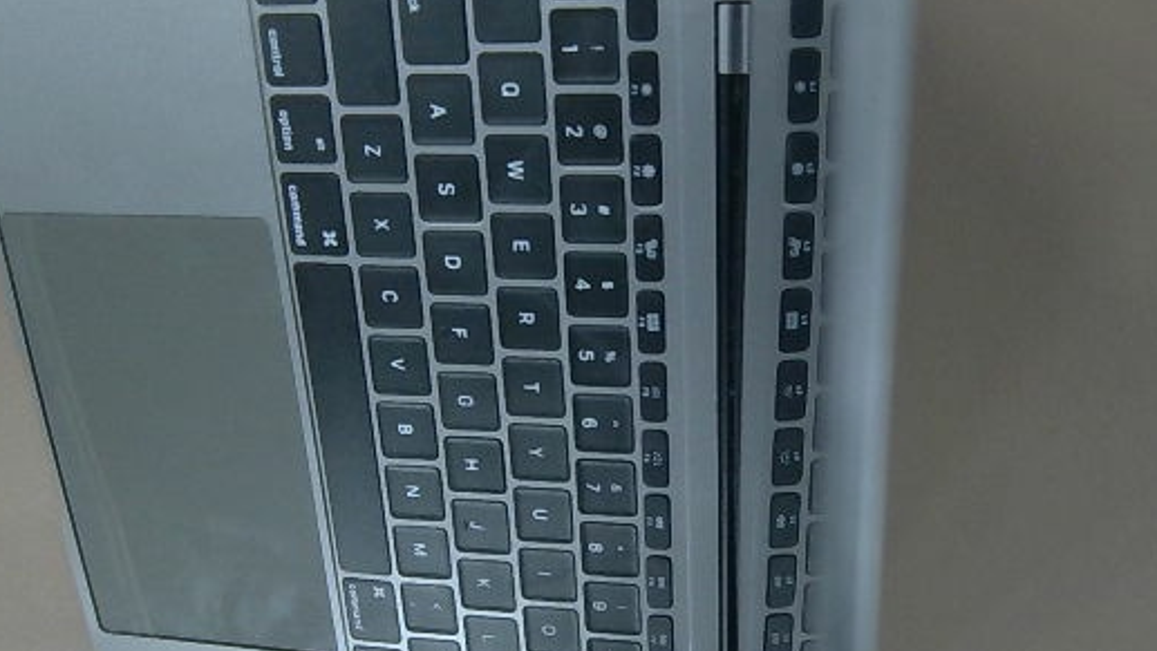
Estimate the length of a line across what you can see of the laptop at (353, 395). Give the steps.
Physical size ~ 22.0 cm
Opposite edges: (39, 395), (885, 395)
Apparent size = 885 - 39 = 846 px
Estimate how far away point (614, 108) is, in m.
0.210
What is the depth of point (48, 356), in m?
0.258
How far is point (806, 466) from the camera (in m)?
0.248
